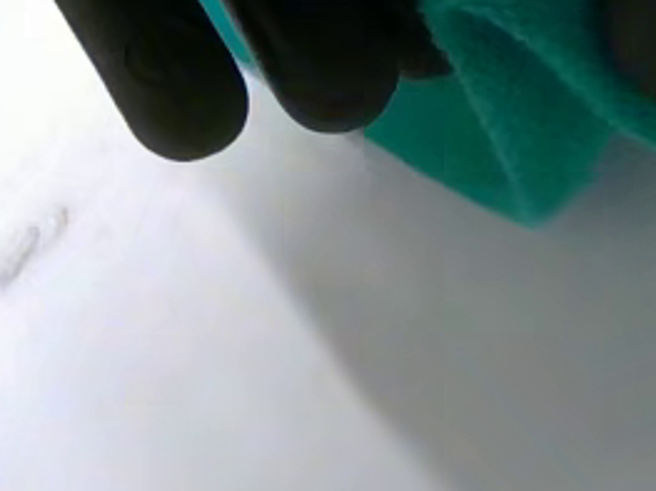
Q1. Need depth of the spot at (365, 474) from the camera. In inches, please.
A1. 6.6 in

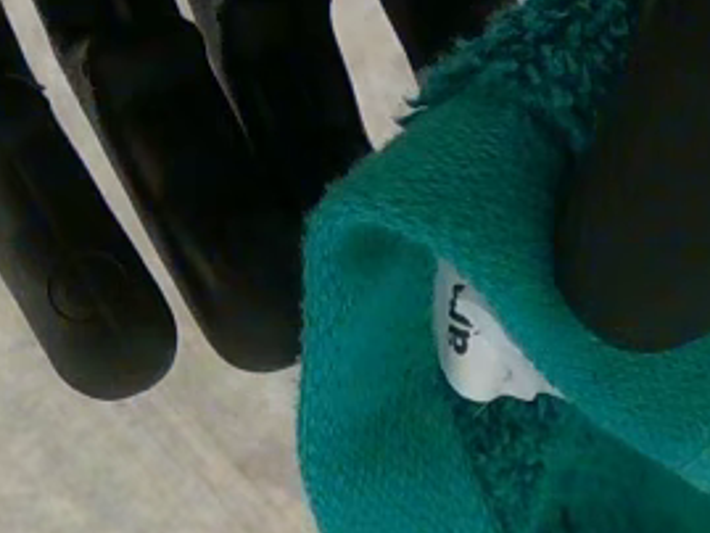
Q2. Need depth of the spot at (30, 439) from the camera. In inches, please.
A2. 25.9 in

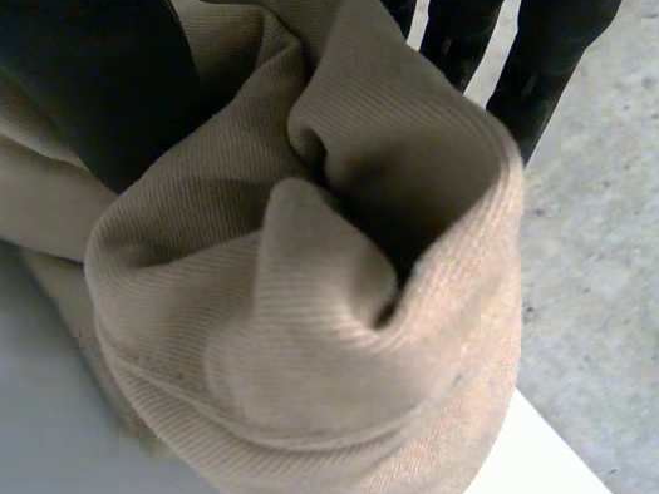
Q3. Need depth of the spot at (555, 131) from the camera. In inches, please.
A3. 23.7 in

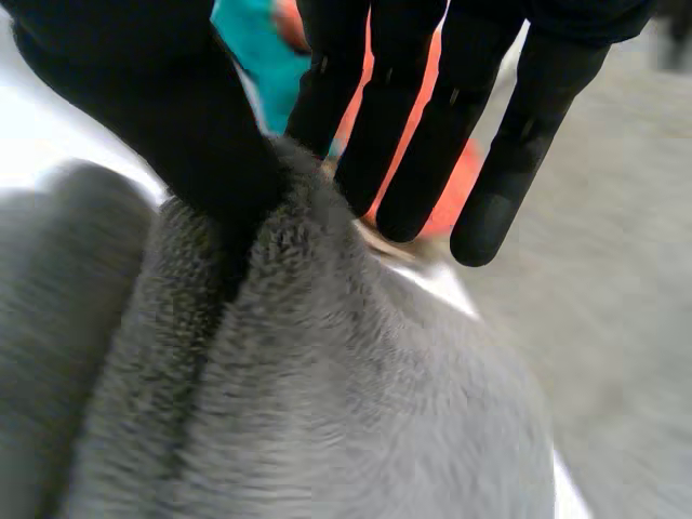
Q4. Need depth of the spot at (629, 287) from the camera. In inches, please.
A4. 23.9 in

